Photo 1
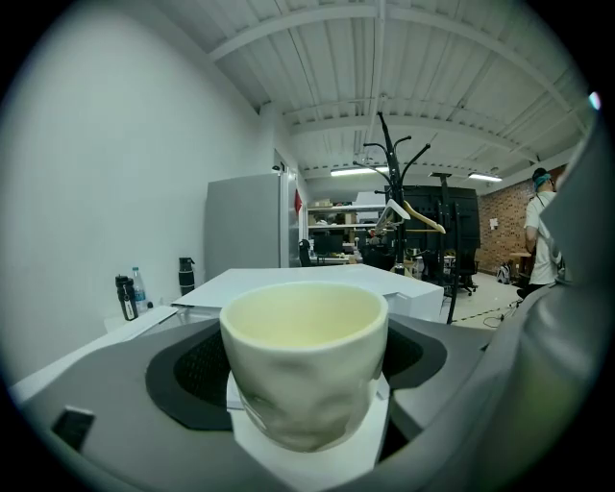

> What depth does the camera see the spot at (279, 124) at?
156 cm
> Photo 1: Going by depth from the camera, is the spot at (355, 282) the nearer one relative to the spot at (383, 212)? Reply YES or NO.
YES
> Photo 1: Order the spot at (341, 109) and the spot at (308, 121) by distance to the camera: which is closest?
the spot at (341, 109)
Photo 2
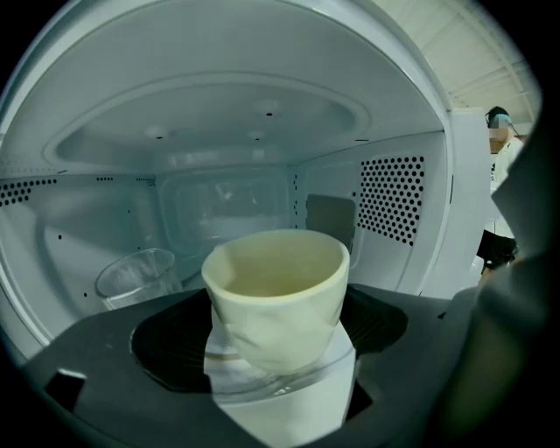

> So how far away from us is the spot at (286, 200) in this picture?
29 cm
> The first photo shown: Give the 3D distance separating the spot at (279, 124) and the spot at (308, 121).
62 cm
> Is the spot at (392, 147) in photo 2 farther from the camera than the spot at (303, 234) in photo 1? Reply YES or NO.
NO
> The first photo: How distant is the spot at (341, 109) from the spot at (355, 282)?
246 cm
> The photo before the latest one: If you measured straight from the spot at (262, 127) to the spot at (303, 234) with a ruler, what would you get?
237 cm
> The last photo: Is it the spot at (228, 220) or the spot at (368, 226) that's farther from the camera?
the spot at (228, 220)
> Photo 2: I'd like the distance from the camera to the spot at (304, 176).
23 cm
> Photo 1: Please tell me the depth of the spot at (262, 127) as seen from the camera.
142 cm
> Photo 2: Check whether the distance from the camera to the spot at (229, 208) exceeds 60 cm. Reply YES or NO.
NO
